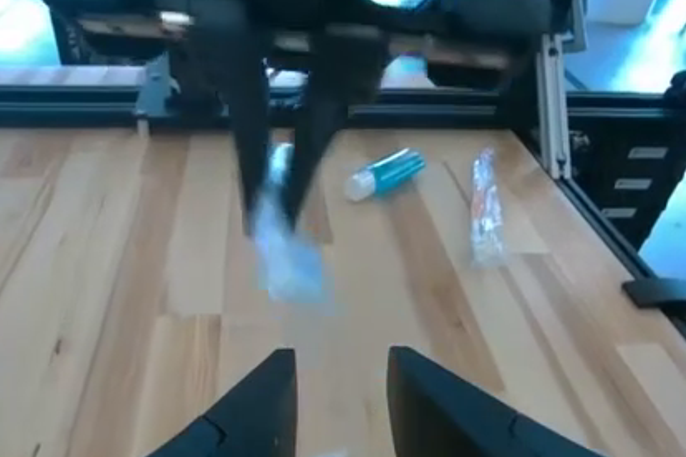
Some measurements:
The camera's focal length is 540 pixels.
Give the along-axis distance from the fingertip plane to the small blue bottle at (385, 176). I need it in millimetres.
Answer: 396
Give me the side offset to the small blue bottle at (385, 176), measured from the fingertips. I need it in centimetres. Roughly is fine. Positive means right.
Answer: 7
